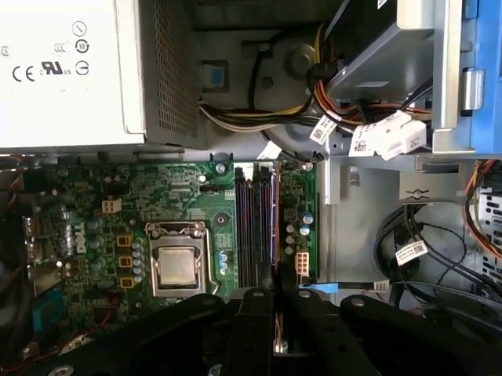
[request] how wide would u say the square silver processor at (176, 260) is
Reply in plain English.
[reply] Probably around 3.1 centimetres.
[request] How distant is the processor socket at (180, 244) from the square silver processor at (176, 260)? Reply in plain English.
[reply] It's about 1.4 centimetres.
